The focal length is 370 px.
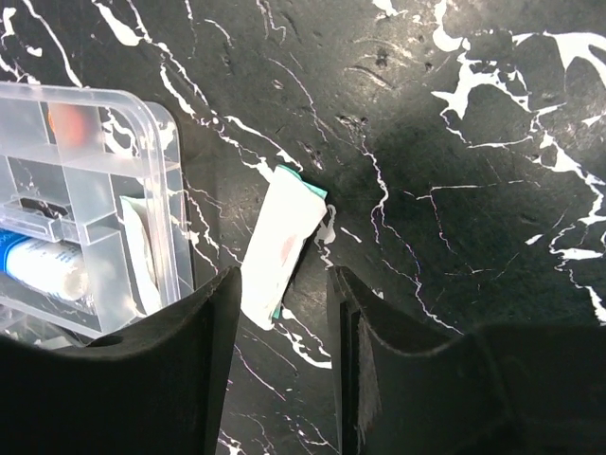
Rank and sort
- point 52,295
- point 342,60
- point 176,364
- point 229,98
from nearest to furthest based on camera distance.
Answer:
point 176,364
point 342,60
point 229,98
point 52,295

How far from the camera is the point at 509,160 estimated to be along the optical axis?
137 mm

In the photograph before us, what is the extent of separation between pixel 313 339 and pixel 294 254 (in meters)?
0.061

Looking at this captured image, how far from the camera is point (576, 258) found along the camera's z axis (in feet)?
0.465

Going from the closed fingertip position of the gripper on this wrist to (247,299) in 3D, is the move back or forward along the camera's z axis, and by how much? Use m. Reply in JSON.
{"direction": "forward", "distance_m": 0.049}

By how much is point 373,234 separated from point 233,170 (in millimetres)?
75

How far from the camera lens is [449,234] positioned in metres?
0.156

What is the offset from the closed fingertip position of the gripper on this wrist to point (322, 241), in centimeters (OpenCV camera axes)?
(1.7, -1.2, 3.1)

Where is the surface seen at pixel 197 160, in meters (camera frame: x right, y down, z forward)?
(-0.054, -0.036, 0.189)

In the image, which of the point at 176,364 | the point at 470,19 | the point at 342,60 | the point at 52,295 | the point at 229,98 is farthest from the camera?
the point at 52,295

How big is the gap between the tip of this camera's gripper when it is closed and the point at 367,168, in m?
0.057

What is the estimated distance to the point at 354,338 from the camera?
0.282 ft

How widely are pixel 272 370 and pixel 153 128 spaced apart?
0.153 meters

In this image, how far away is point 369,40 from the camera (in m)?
0.139

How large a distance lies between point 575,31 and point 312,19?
8.9 cm

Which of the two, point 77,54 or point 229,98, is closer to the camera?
point 229,98

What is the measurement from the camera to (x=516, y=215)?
0.144 m

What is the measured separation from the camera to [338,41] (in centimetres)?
14.4

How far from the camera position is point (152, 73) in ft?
0.589

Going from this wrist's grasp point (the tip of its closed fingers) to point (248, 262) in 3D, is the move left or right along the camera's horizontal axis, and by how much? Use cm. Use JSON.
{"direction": "left", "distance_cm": 2.0}

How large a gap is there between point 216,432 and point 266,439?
0.177 meters

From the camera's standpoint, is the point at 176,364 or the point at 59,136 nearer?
the point at 176,364

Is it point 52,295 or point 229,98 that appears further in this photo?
point 52,295

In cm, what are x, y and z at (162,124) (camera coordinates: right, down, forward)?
(-7.0, -5.3, 18.5)

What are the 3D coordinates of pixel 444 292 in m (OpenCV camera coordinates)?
(0.063, 0.028, 0.167)

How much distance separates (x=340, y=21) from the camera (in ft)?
0.461

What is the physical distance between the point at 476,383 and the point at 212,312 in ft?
0.246
